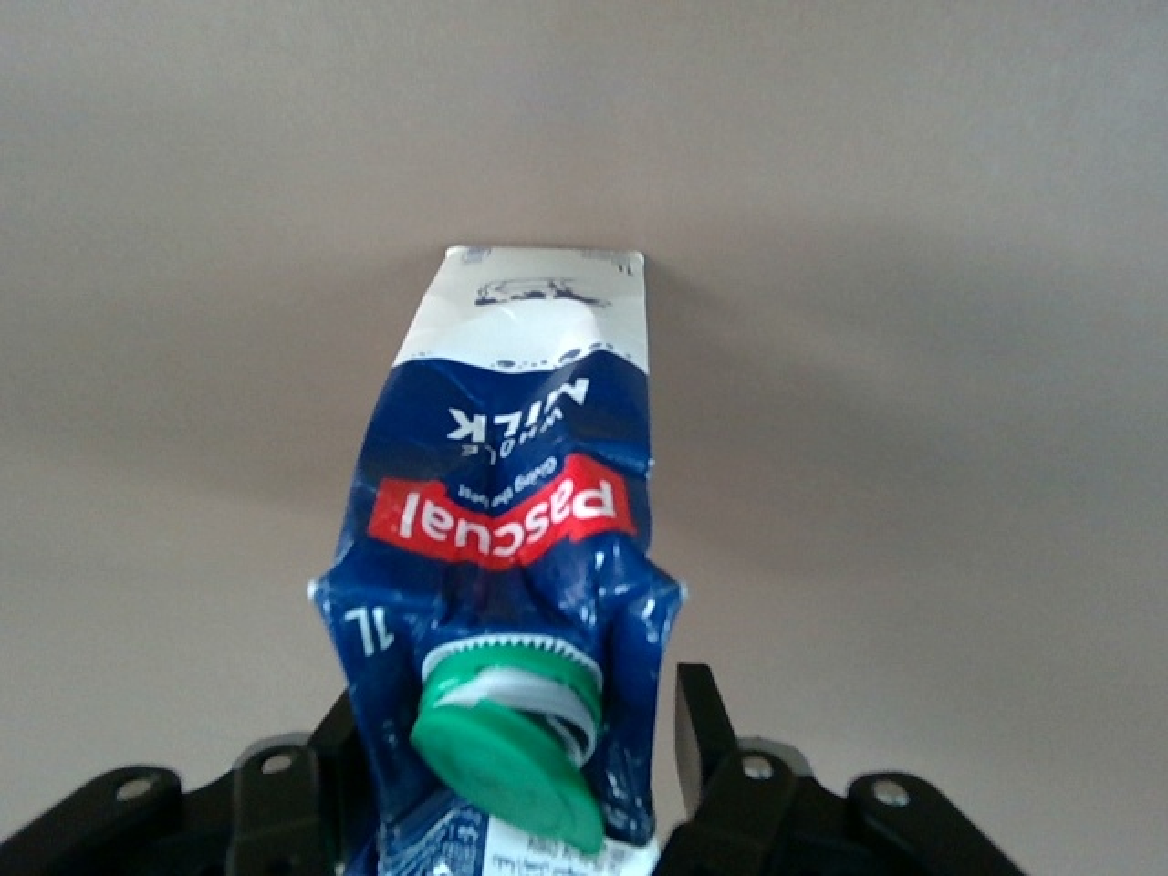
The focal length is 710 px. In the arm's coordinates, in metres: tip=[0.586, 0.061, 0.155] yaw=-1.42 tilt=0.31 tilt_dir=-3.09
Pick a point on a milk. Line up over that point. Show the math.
Milk: at (513, 493)
Spot straight below the gripper: (569, 432)
Offset right in the image ≈ -0.002 m
Offset up in the image ≈ 0.059 m, ignoring height (the point only appears below the landing spot because of the viewpoint)
Image right, in the arm's axes = (cos(yaw), sin(yaw)) = (cos(-1.42), sin(-1.42)) = (0.150, -0.989)
Image up, in the arm's axes = (-sin(yaw), cos(yaw)) = (0.989, 0.150)
Move = offset right × image right + offset up × image up = -0.002 × (0.150, -0.989) + 0.059 × (0.989, 0.150) = (0.058, 0.011) m
Goal = tip + move = (0.586, 0.061) + (0.058, 0.011) = (0.644, 0.072) m
Length of the move = √(0.058² + 0.011²) = 0.059 m
Lined up before moving (within 0.02 m)? 0.059 ≥ 0.02, so no
